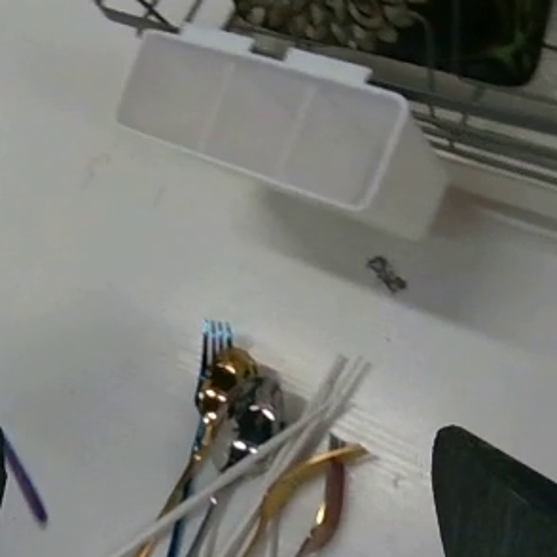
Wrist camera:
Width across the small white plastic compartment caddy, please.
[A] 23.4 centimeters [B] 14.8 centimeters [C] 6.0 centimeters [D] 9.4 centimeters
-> C
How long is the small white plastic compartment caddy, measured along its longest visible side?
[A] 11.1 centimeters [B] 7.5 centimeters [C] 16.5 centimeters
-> C
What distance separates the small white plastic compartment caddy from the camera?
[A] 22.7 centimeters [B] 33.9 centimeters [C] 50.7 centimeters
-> B
